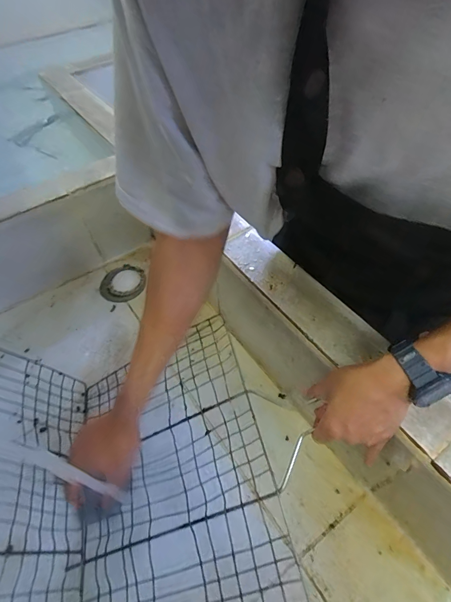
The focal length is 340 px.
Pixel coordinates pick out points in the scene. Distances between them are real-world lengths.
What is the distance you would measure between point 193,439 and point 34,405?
0.250 meters

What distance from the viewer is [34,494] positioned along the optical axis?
441 millimetres

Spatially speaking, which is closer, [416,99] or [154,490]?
[416,99]

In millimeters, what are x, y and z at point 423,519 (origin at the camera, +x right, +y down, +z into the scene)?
(239, 264, 414)

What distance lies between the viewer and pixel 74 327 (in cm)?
72.4

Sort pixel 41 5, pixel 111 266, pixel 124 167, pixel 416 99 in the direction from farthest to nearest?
pixel 41 5, pixel 111 266, pixel 124 167, pixel 416 99

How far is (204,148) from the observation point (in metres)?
0.262

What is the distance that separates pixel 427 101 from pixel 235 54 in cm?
10.8

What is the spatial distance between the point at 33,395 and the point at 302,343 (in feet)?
1.357

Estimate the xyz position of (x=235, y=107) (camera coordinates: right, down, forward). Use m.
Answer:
(0.007, -0.127, 0.226)

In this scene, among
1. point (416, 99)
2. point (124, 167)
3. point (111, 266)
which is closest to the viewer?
point (416, 99)

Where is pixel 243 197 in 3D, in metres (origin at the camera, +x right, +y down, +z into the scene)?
(0.016, -0.090, 0.296)

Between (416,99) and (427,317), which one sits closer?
(416,99)

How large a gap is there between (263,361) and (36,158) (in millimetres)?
864

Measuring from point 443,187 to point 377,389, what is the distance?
0.207 metres

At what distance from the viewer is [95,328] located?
72.2cm

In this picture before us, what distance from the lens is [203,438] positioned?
467mm

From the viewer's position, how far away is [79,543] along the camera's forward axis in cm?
46.9

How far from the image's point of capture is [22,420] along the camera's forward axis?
0.487 m

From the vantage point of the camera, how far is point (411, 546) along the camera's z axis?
476 mm

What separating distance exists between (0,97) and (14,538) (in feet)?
4.579

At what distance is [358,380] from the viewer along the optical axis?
1.176 feet

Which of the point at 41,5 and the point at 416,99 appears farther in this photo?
the point at 41,5
